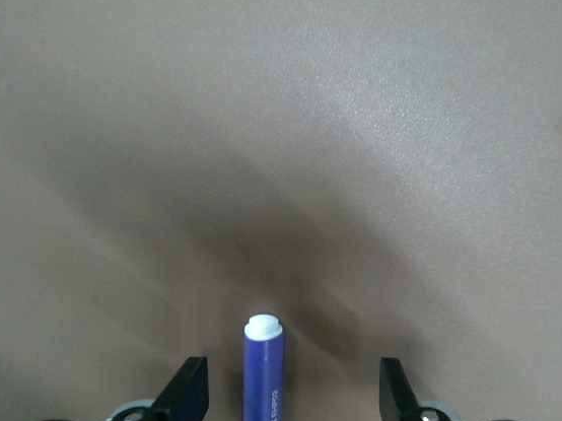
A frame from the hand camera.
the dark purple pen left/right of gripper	Left.
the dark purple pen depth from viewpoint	15.0 centimetres.
